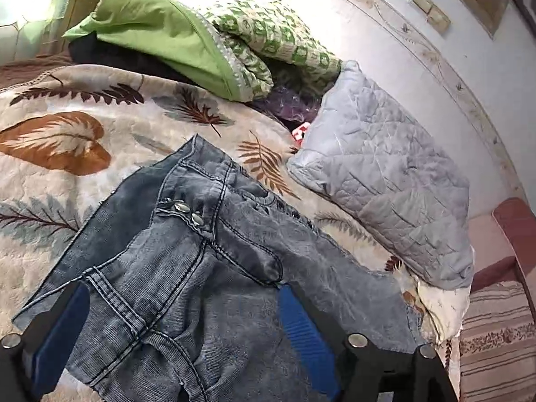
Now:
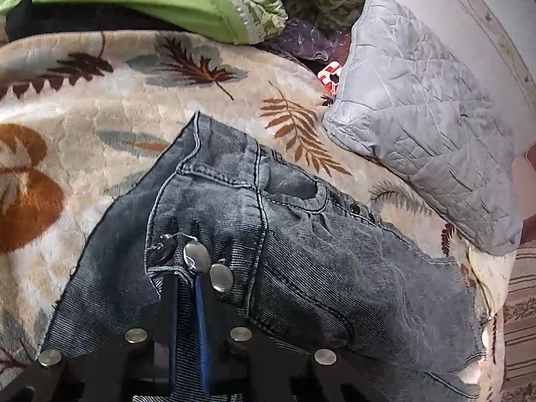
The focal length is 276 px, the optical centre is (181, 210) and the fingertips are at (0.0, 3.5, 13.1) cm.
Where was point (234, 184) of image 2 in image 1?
[211, 177]
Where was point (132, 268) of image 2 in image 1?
[147, 198]
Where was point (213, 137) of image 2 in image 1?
[203, 149]
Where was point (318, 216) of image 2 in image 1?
[264, 207]
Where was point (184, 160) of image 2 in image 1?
[183, 158]
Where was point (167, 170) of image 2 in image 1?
[172, 163]
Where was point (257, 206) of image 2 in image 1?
[221, 189]
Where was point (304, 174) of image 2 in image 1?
[260, 185]
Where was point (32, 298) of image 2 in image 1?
[85, 199]
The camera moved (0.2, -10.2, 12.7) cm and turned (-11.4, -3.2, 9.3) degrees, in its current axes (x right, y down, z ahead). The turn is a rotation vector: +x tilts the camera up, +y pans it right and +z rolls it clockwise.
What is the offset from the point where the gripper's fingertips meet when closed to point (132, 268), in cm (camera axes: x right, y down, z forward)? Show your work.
Match in image 1: (147, 198)
Lens distortion: small
With the camera's turn undone = (147, 198) rotated by (11.4, 3.2, -9.3) degrees = (156, 147)
Parallax in y = 147 - 268 = -121 px
Pixels from centre = 147 - 210 = -63 px
Depth = (focal length × move down - pixels from centre × move ahead) / parallax = (276 × (-10.2) - (-63) × 12.7) / (-121) = (-2815.2 - (-800.1)) / (-121) = -2015.1 / (-121) = 16.7 cm
Right of the camera = (x - centre x) × depth / focal length = (132 - 181) × 16.7 / 276 = -3.0 cm
Down from the camera = (y - centre y) × depth / focal length = (268 - 210) × 16.7 / 276 = 3.5 cm
From the fingertips = (right, down, depth) - fingertips = (-3.0, 3.5, 16.7) - (0.0, 3.5, 13.1) = (-3.0, 0.0, 3.6) cm
Would closing now pinch that exact spot? no
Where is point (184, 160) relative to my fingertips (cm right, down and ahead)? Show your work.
Match in image 1: (183, 158)
Lens distortion: small
With the camera's turn undone = (183, 158) rotated by (11.4, 3.2, -9.3) degrees = (185, 97)
Parallax in y = 97 - 160 = -63 px
Pixels from centre = 97 - 210 = -113 px
Depth = (focal length × move down - pixels from centre × move ahead) / parallax = (276 × (-10.2) - (-113) × 12.7) / (-63) = (-2815.2 - (-1435.1)) / (-63) = -1380.1 / (-63) = 21.9 cm
Right of the camera = (x - centre x) × depth / focal length = (184 - 181) × 21.9 / 276 = 0.2 cm
Down from the camera = (y - centre y) × depth / focal length = (160 - 210) × 21.9 / 276 = -4.0 cm
From the fingertips = (right, down, depth) - fingertips = (0.2, -4.0, 21.9) - (0.0, 3.5, 13.1) = (0.2, -7.5, 8.8) cm
Would closing now pinch that exact spot? no
